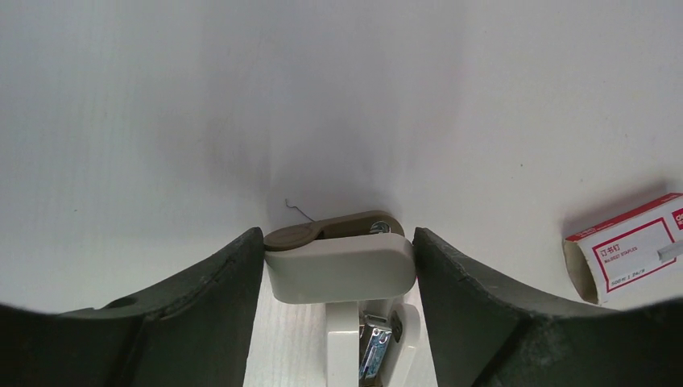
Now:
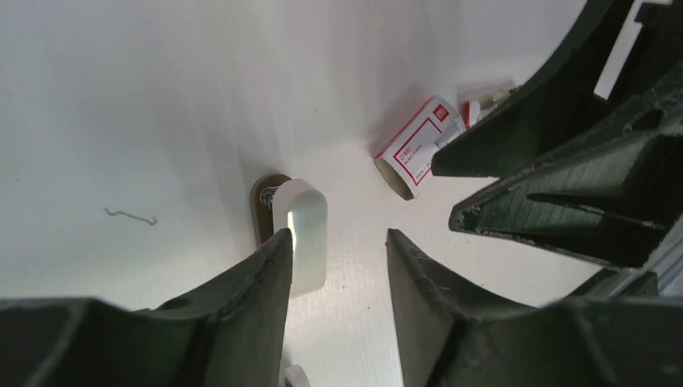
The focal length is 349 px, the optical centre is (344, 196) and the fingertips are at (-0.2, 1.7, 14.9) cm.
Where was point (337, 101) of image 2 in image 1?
[550, 162]
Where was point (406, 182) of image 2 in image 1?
[596, 283]
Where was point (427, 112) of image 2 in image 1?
[663, 211]
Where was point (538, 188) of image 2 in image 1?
out of view
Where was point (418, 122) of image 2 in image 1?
[645, 218]
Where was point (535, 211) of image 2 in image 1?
out of view
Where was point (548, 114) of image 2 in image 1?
out of view
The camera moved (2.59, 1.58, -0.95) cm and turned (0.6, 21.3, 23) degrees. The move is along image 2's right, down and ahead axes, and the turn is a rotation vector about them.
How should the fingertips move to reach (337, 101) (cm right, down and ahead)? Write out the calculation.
Match in image 1: (550, 162)
Lens distortion: small
Without the rotation = (550, 162) rotated by (-0.6, -21.3, -23) degrees = (379, 125)
Shift in x = 379 − 337 = 42 px
Pixels from centre = 379 − 344 = 35 px
Depth = (focal length × move right − pixels from centre × move ahead) / shift = (349 × 2.59 − 35 × (-0.95)) / 42 = (903.91 − (-33.25)) / 42 = 937.16 / 42 = 22.3 cm
Right of the camera = (x − centre x) × depth / focal length = (337 − 344) × 22.3 / 349 = -0.4 cm
Down from the camera = (y − centre y) × depth / focal length = (101 − 196) × 22.3 / 349 = -6.1 cm
Offset = (right, down, depth) − fingertips = (-0.4, -6.1, 22.3) − (-0.2, 1.7, 14.9) = (-0.2, -7.8, 7.4) cm
Would the fingertips close on that exact spot? no
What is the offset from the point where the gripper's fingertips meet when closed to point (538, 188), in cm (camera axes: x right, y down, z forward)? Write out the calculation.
Match in image 1: out of view, so can't triangulate
Depth by eye ≈ 14.3 cm
Right of the camera = (x − centre x) × depth / focal length = (538 − 344) × 14.3 / 349 = 7.9 cm
Down from the camera = (y − centre y) × depth / focal length = (188 − 196) × 14.3 / 349 = -0.3 cm
Offset = (right, down, depth) − fingertips = (7.9, -0.3, 14.3) − (-0.2, 1.7, 14.9) = (8.1, -2.0, -0.6) cm
Would the fingertips close on that exact spot? no
